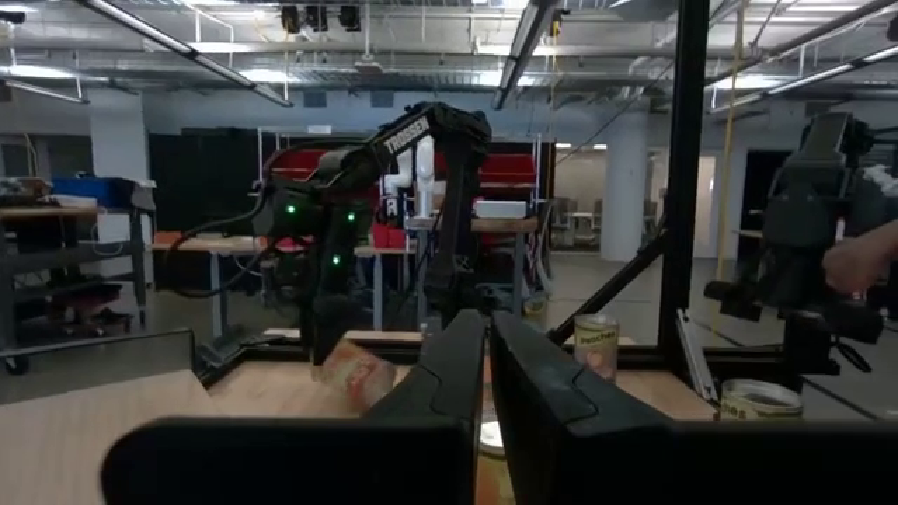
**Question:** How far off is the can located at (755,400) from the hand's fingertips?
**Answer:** 44.3 cm.

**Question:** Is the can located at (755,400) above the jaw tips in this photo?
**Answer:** No.

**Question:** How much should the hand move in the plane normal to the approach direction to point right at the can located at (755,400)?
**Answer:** Right: 27.9 cm, down: 22.1 cm.

